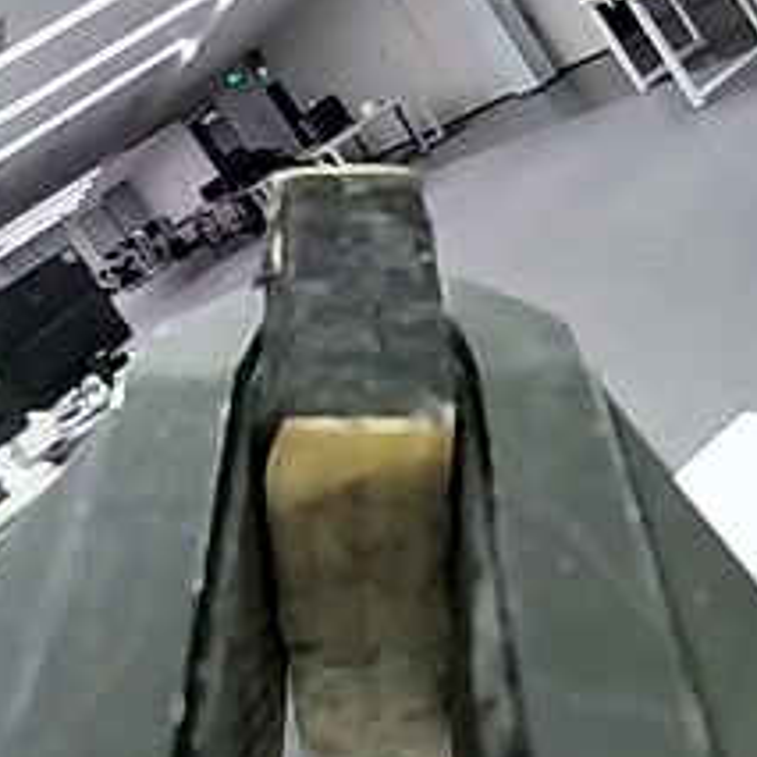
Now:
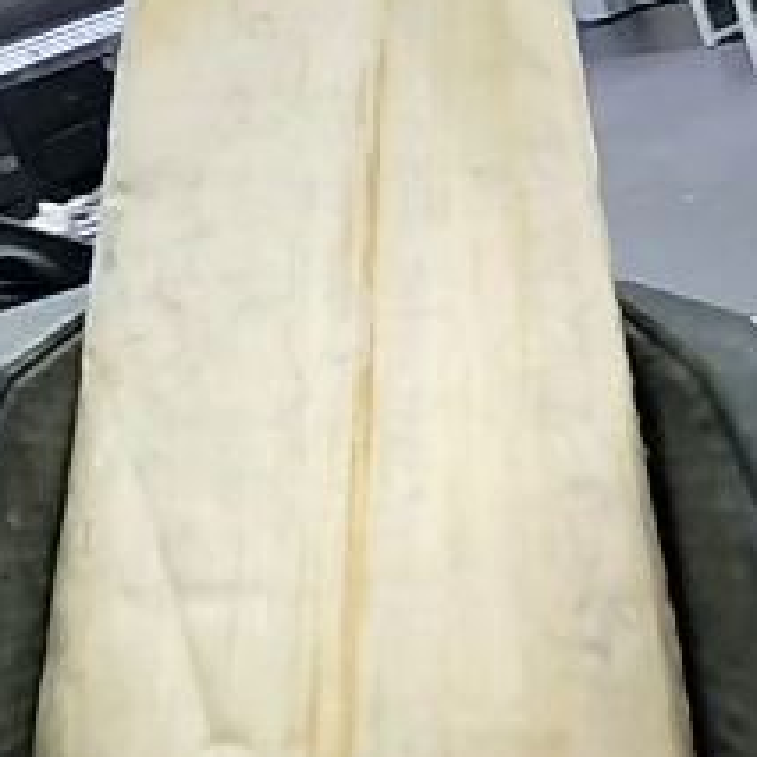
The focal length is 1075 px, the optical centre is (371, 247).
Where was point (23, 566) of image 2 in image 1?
on the gripper
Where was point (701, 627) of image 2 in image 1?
on the gripper
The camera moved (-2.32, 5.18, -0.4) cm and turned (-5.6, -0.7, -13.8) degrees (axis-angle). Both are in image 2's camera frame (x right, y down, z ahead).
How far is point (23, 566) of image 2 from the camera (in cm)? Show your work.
In image 1: it moves with the camera, so can't triangulate
Depth by eye ~ 6.9 cm
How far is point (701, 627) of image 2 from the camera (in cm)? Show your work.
In image 1: it moves with the camera, so can't triangulate
Depth by eye ~ 6.5 cm
